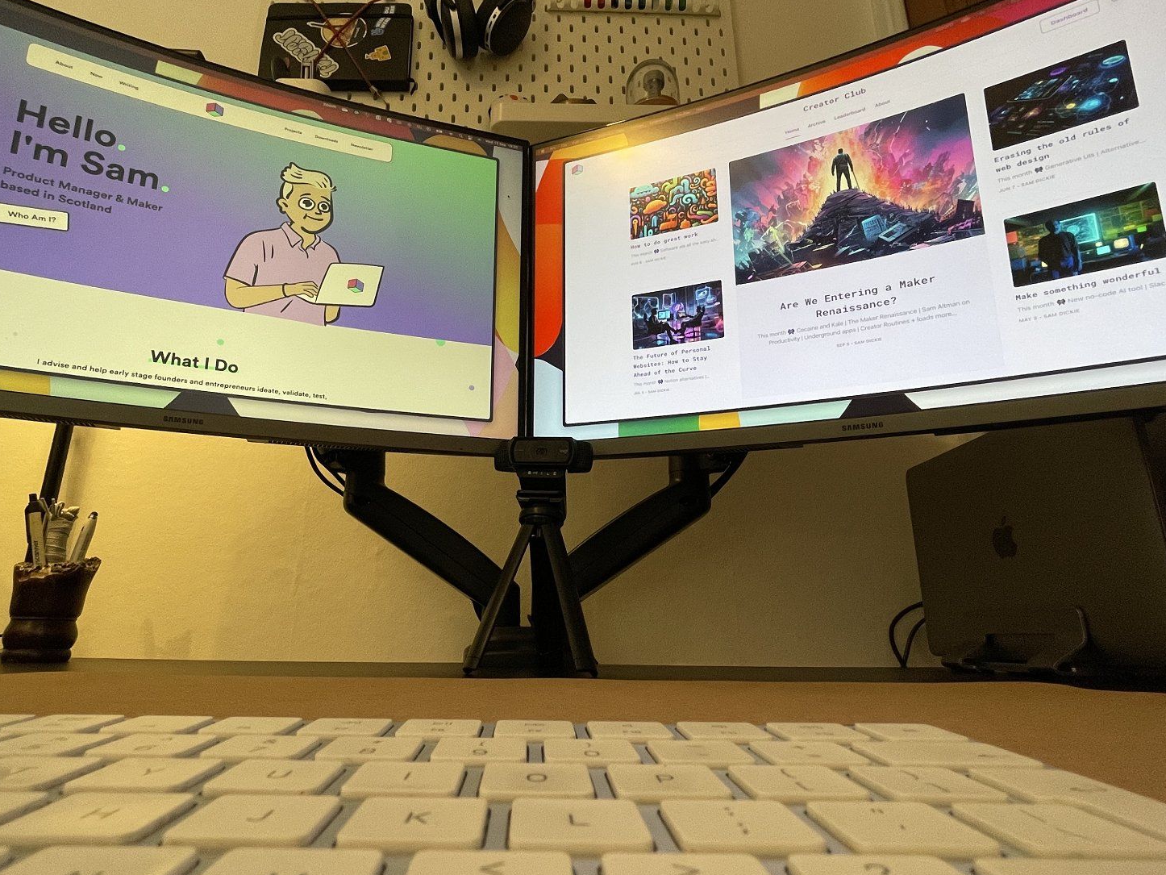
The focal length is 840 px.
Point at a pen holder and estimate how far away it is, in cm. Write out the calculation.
Pixel: (46, 610)
Edges: (17, 660), (73, 560)
Apparent size = sqrt((73 - 17)^2 + (660 - 560)^2) = 115 px
Actual size: about 11.6 cm
Distance from the camera = focal length * actual size / apparent size = 840 * 11.6 / 115 = 84.7 cm
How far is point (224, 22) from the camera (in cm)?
125.1
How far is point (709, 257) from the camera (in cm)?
89.8
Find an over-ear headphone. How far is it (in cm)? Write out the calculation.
Pixel: (485, 15)
Edges: (428, 15), (533, 2)
Apparent size = sqrt((533 - 428)^2 + (15 - 2)^2) = 106 px
Actual size: about 14.8 cm
Distance from the camera = focal length * actual size / apparent size = 840 * 14.8 / 106 = 117.3 cm
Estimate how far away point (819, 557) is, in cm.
104.8
